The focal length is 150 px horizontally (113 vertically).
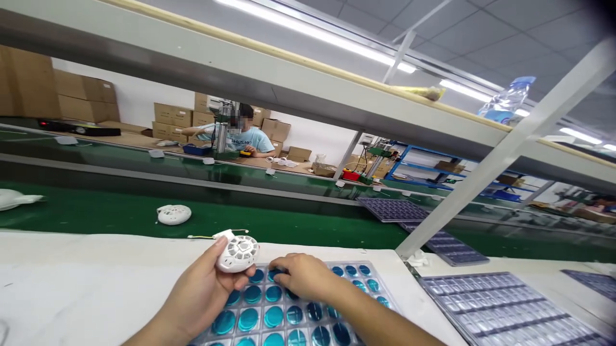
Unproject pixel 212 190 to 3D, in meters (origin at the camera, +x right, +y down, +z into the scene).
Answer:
(-0.663, 0.159, 1.055)

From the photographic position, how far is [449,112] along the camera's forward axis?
0.267 m

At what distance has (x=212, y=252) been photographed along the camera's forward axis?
8.25 inches

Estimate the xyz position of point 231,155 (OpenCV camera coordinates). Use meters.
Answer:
(-0.505, -0.151, 1.000)

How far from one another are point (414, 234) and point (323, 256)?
272 mm

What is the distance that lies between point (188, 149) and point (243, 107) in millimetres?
495

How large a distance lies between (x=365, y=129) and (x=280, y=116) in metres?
2.321

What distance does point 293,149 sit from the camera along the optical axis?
2.943m

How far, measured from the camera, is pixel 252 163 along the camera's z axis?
1028 millimetres

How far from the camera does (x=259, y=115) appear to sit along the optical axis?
7.130 ft

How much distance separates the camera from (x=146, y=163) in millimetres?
804

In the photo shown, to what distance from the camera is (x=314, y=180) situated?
45.15 inches

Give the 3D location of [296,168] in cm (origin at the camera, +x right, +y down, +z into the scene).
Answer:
(-8.0, -4.3, 115.3)

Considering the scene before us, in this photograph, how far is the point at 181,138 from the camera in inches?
98.28

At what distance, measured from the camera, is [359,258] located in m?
0.411

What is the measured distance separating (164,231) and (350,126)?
0.958 meters
